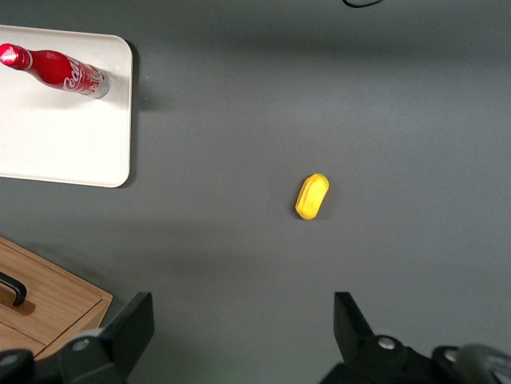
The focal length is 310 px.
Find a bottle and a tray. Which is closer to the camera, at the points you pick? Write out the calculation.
Bottle: pixel (59, 71), depth ≈ 42.3 cm
Tray: pixel (61, 136), depth ≈ 56.0 cm
Comparison: 42.3 < 56.0
Closer to the camera: bottle
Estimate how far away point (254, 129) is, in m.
0.549
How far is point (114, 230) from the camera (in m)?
0.585
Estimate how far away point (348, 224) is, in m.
0.571
